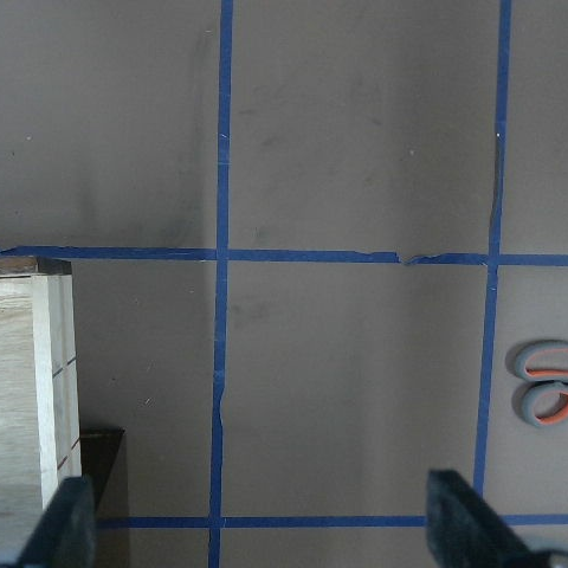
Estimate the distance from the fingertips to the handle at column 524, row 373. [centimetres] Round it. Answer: 43
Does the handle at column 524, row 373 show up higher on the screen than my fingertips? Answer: yes
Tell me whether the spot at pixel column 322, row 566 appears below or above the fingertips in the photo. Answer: below
